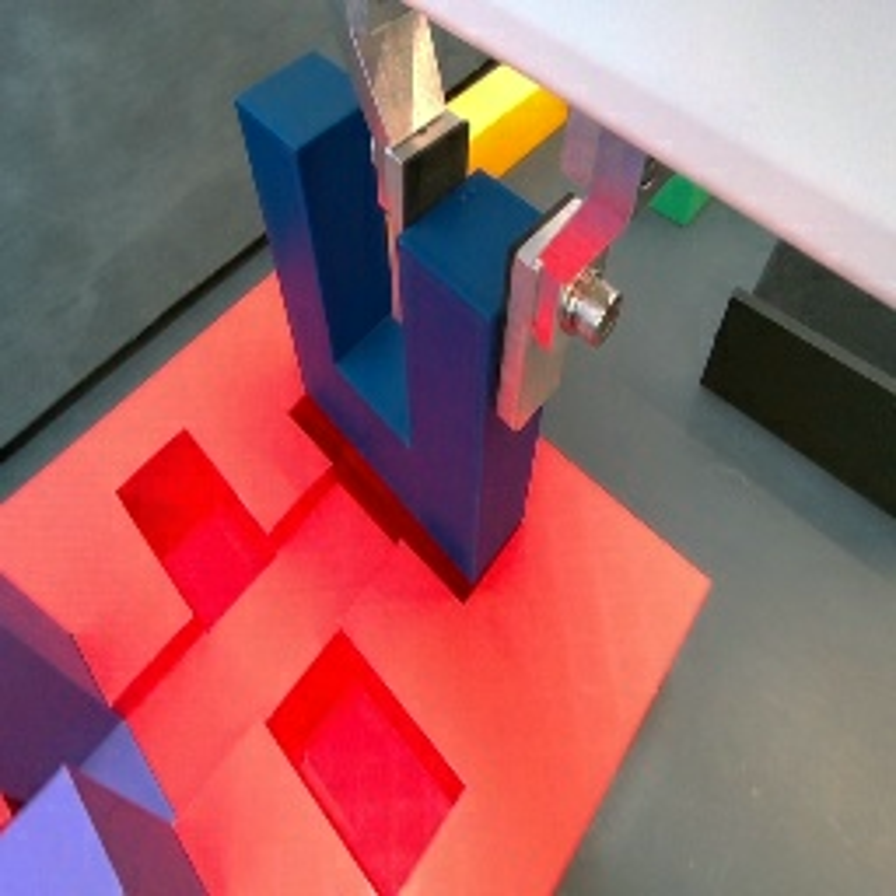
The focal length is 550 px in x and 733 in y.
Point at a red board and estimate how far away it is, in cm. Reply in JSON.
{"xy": [512, 712], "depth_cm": 17.8}
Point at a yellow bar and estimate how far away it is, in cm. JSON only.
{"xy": [509, 113], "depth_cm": 38.2}
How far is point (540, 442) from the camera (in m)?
0.226
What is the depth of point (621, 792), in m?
0.213
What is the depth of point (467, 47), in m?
0.466
